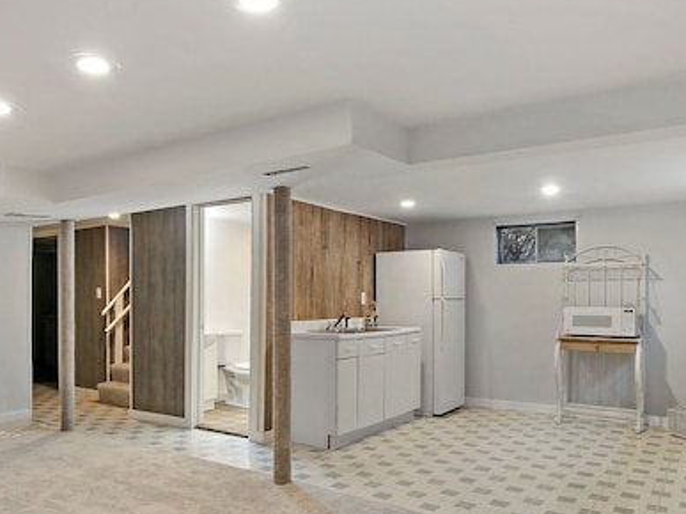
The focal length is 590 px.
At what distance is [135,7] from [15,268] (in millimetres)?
4976

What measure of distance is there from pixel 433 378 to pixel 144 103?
4.34m

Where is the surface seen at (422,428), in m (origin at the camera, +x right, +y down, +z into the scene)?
(0.77, 1.68, 5.79)

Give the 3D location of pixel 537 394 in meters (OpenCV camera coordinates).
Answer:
(2.15, 1.54, 6.71)

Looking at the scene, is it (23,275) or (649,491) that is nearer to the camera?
(649,491)

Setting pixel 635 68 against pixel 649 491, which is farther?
pixel 649 491

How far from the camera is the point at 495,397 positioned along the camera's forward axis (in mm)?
6939

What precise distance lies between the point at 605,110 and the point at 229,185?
2.33m

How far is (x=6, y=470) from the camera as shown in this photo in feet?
13.4

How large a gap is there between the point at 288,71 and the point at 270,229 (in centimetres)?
256

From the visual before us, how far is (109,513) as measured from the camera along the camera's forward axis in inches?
129

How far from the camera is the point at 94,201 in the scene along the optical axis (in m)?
4.57

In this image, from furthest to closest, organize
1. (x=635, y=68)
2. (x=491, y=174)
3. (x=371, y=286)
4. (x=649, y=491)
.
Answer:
(x=371, y=286) → (x=491, y=174) → (x=649, y=491) → (x=635, y=68)

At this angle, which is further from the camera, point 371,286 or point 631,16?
point 371,286

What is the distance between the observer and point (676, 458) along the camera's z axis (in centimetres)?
479

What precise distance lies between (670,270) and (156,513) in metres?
5.34

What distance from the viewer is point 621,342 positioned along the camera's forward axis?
19.3ft

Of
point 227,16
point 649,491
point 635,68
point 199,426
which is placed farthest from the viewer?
point 199,426

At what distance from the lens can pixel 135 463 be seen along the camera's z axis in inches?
170

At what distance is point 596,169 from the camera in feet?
15.1

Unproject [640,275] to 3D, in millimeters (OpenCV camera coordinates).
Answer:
(2989, 204, 6259)

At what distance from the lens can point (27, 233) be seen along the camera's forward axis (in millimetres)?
6248

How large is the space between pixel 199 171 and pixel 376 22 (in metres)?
1.79
